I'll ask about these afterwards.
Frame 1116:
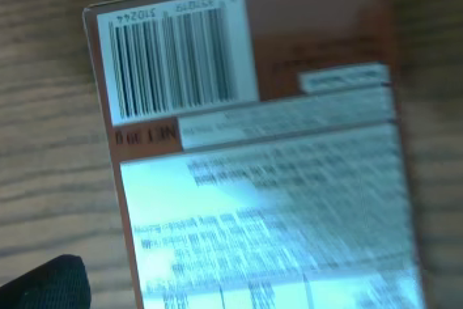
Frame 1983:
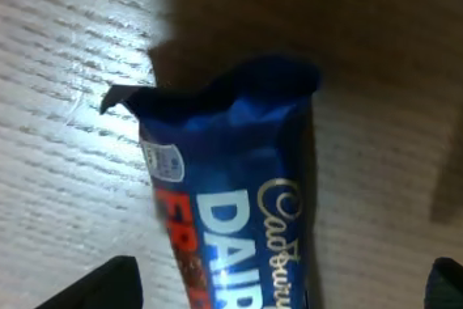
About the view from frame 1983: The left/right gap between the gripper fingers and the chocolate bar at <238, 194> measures 0.6 centimeters to the left.
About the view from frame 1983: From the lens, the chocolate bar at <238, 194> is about 7.5 centimeters away.
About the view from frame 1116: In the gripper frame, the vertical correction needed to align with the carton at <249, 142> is 2.4 centimeters up.
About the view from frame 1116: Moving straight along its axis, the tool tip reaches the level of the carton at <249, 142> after 2.1 centimeters.
